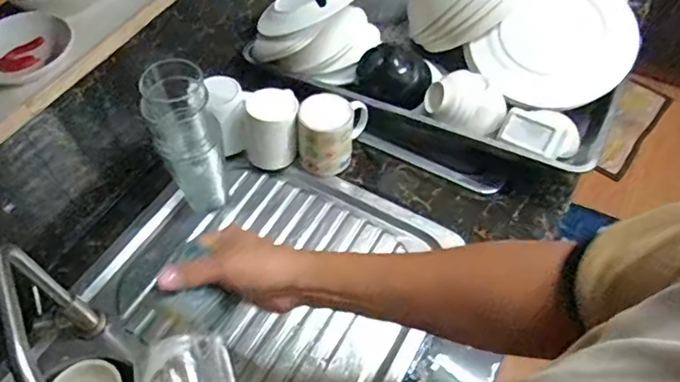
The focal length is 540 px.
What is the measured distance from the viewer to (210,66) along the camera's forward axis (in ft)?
2.669

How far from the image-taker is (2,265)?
1.528 ft

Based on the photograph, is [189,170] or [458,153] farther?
[458,153]

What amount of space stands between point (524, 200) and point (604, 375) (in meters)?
0.552

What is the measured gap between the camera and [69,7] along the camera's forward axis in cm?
44.5

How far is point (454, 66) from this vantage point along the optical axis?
2.972 ft

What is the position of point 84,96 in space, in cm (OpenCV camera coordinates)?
(-33.2, -12.3, 68.3)

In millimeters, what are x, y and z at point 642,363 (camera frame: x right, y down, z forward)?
(135, 77, 247)

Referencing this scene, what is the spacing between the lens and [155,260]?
0.716 m

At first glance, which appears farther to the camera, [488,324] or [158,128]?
[158,128]

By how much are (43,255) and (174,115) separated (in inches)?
9.79

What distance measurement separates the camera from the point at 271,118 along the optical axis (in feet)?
2.506

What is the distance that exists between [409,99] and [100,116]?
0.452 m

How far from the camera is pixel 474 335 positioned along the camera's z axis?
19.05 inches

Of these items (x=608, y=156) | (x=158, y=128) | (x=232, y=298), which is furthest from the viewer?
(x=608, y=156)

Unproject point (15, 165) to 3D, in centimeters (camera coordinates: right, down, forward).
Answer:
(-39.1, -3.0, 63.1)

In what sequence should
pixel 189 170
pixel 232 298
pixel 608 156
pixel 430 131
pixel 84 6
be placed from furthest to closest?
pixel 608 156 → pixel 430 131 → pixel 189 170 → pixel 232 298 → pixel 84 6

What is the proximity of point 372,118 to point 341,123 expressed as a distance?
0.091 meters

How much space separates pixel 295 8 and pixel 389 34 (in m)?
0.259

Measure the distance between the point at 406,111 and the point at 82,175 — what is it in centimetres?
47.0

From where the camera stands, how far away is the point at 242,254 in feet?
1.678

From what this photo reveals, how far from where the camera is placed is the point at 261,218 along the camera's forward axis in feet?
2.595

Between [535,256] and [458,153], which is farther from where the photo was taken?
[458,153]
